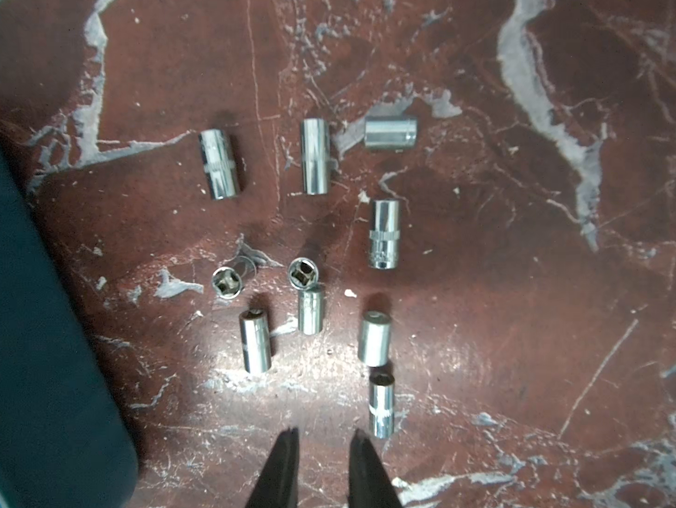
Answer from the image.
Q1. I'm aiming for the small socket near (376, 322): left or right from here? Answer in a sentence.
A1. I'd say right.

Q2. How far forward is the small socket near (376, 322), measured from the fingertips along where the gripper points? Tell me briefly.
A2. 1.9 inches more.

